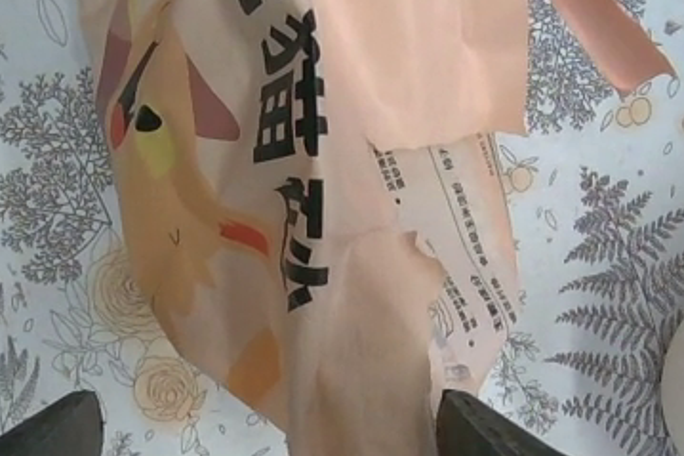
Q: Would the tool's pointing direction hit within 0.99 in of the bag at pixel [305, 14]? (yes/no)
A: No.
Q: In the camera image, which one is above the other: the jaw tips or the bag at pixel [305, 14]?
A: The bag at pixel [305, 14] appears above the jaw tips in the camera image.
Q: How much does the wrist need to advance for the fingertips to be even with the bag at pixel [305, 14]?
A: 0.051 m more.
